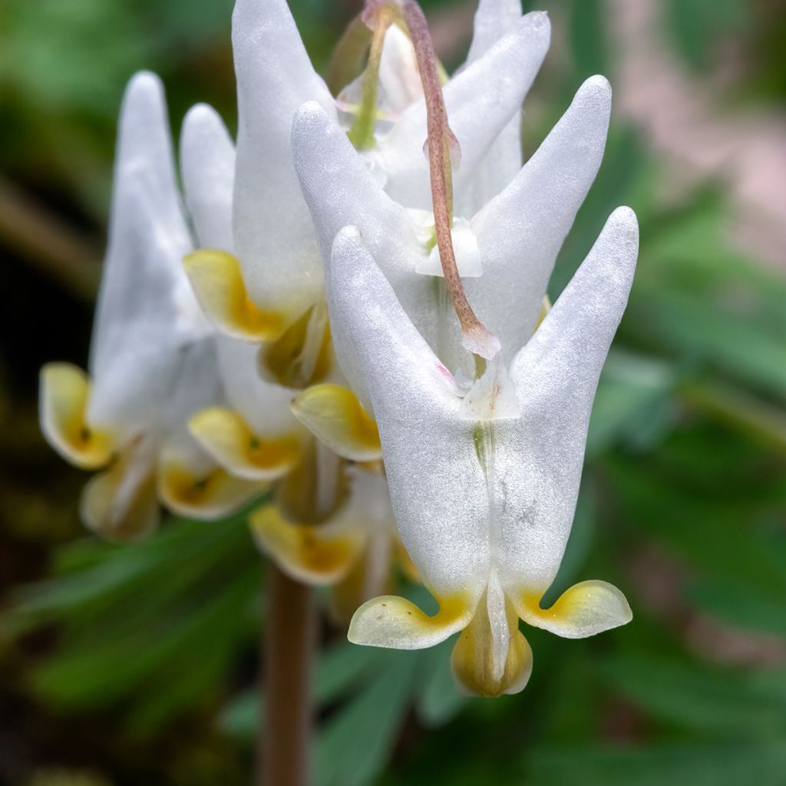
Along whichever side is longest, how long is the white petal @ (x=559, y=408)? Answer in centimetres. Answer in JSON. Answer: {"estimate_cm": 1.3}
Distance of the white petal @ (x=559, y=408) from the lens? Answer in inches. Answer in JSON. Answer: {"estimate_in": 2.2}
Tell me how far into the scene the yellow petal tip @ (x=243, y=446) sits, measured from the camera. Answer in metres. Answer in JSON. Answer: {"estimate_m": 0.071}
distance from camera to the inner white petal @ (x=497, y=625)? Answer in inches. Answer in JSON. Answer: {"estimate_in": 2.2}
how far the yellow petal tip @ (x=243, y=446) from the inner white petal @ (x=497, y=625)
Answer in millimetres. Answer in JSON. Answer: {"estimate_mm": 18}
